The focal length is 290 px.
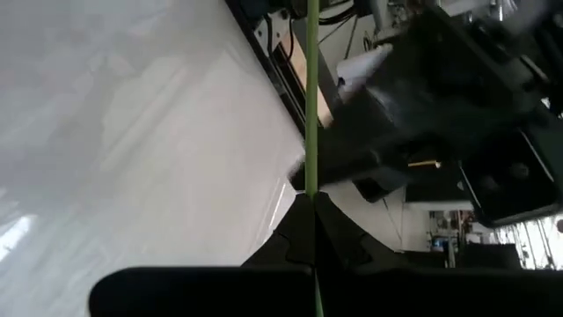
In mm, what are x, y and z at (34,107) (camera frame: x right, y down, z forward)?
(-208, -44, 233)

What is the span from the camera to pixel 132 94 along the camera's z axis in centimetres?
30.7

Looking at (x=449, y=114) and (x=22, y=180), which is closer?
(x=449, y=114)

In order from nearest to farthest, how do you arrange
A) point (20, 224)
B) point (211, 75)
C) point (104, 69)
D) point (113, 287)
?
point (113, 287) < point (20, 224) < point (104, 69) < point (211, 75)

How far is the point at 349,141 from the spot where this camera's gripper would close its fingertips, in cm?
4.1

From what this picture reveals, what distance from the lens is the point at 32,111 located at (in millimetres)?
232

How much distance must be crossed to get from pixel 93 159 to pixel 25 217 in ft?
0.226

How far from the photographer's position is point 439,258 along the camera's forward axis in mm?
2970

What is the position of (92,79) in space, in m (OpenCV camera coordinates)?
(-0.187, -0.079, 0.274)

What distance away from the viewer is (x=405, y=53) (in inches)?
5.16

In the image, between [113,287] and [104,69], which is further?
[104,69]

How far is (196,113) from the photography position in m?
0.385

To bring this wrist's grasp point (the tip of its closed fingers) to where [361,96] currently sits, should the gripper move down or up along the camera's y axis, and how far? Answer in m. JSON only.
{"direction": "up", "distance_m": 0.048}

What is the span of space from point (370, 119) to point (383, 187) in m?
0.062

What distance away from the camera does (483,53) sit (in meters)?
0.120

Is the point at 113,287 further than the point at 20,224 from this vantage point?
No

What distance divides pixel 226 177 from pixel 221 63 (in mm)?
174

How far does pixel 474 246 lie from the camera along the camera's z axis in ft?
9.614

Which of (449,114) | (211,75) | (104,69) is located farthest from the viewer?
(211,75)

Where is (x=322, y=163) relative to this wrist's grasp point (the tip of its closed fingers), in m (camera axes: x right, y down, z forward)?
(0.007, -0.017, 0.027)

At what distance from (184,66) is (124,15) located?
0.280ft

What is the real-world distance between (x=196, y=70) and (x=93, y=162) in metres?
0.187

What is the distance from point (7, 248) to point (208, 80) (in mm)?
285

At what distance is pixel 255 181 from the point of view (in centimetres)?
48.2

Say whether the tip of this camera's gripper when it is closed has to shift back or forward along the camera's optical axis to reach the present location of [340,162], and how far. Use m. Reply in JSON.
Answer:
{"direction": "forward", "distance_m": 0.025}

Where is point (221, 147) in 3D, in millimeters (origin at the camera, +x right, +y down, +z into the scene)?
(-94, -19, 419)

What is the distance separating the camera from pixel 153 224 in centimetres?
31.5
